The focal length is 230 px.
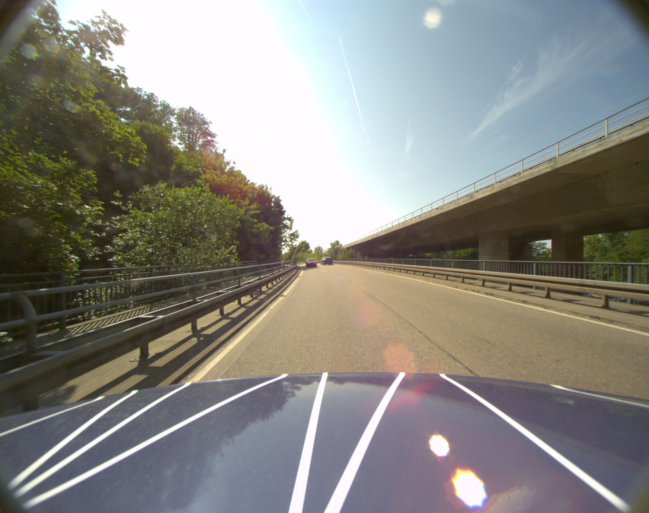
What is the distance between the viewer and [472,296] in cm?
849

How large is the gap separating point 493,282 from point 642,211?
21.3 meters

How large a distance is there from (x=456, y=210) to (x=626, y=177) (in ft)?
38.4

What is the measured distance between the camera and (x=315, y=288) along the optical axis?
40.6 feet

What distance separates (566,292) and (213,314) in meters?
8.55

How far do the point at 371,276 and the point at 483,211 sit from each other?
55.5 ft

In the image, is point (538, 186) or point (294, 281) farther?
point (538, 186)

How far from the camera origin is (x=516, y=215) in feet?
72.7

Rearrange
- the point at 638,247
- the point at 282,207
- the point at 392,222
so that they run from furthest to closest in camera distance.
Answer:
the point at 638,247
the point at 282,207
the point at 392,222

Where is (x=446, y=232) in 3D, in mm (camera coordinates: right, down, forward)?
(17339, -3803, 32759)

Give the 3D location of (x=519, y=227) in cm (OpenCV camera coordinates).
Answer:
(1965, -320, 2310)

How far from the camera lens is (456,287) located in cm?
1024

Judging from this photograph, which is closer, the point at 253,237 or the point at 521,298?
the point at 521,298

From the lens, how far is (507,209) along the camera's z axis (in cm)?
2271

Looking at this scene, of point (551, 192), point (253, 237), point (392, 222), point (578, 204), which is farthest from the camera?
point (392, 222)

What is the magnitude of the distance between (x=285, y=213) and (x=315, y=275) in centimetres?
2549

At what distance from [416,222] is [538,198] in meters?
13.7

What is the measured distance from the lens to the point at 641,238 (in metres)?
62.6

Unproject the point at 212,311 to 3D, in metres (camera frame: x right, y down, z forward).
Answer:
(-2.51, 1.17, 5.05)

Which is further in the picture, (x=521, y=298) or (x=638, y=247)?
(x=638, y=247)

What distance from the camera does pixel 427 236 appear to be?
37.4 meters

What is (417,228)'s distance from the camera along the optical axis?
36929mm

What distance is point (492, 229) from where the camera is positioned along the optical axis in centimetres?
2546
